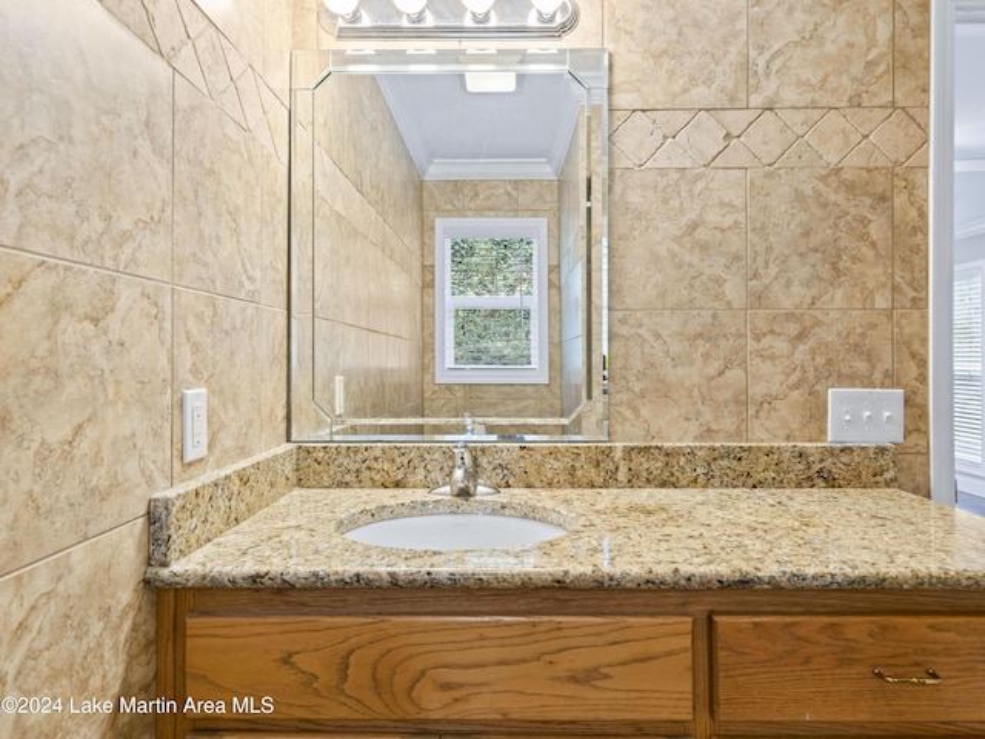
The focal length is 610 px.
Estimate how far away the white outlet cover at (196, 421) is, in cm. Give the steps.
Opposite edges: (195, 388), (194, 461)
Actual size ≈ 11.8 cm
Apparent size = √((195 − 194)² + (461 − 388)²) = 73 px
Depth = focal length × actual size / apparent size = 610 × 11.8 / 73 = 98.6 cm
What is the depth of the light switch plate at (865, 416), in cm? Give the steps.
Opposite edges: (826, 416), (904, 416)
Actual size ≈ 17.8 cm
Apparent size = 904 − 826 = 78 px
Depth = focal length × actual size / apparent size = 610 × 17.8 / 78 = 139.2 cm
